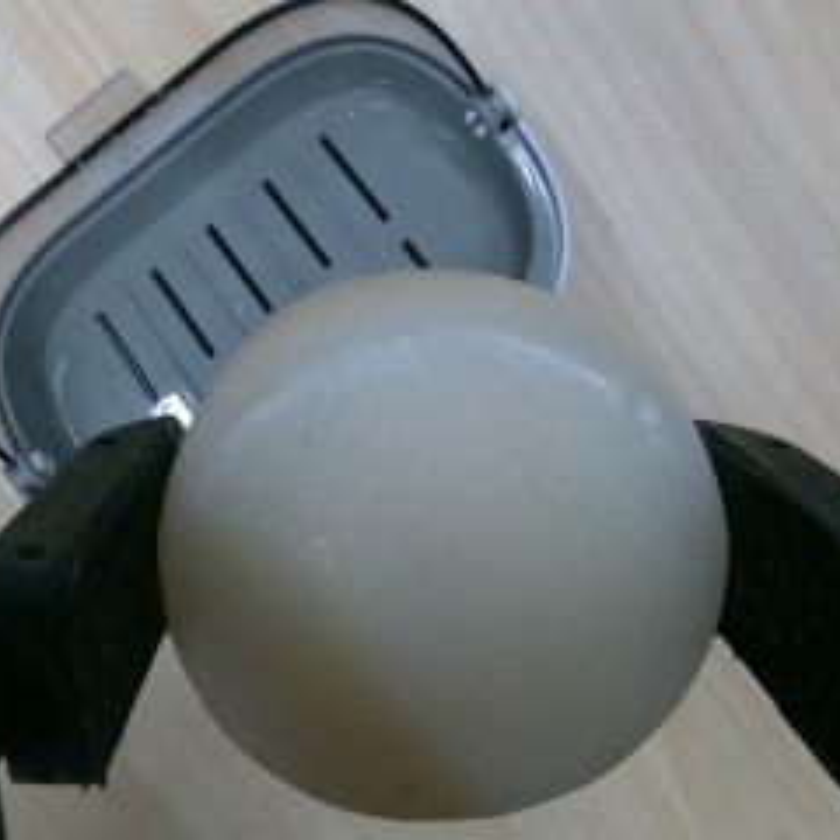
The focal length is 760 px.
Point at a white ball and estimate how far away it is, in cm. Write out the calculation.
Pixel: (446, 533)
Edges: (241, 745), (627, 359)
Size in the image = √((627 − 241)² + (745 − 359)²) = 546 px
Real size ≈ 6.0 cm
Distance = focal length × real size ÷ size in the image = 760 × 6.0 ÷ 546 = 8.4 cm
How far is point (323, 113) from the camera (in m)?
0.172
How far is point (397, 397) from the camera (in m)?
0.075
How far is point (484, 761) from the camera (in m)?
0.083
